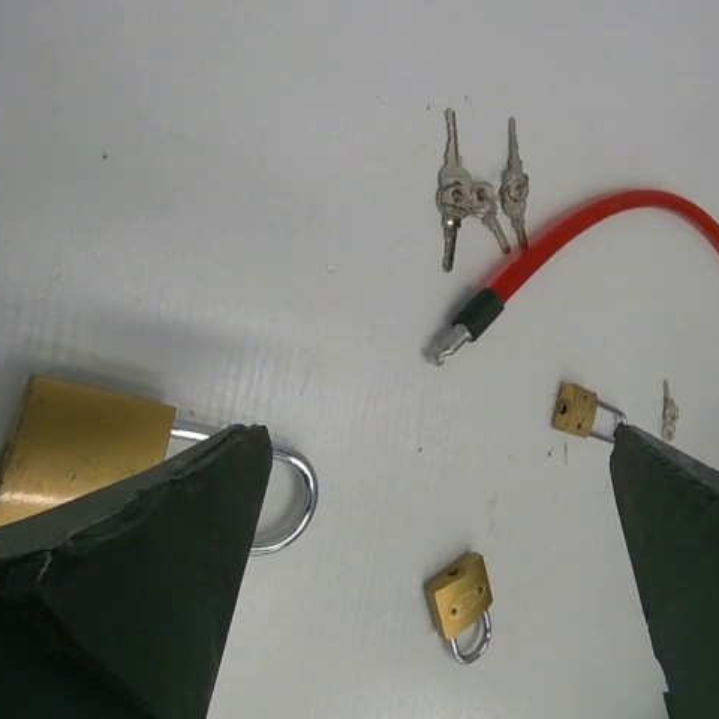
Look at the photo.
Checking the brass padlock at (457, 592) against the large padlock at (81, 438), the one nearer my gripper is the large padlock.
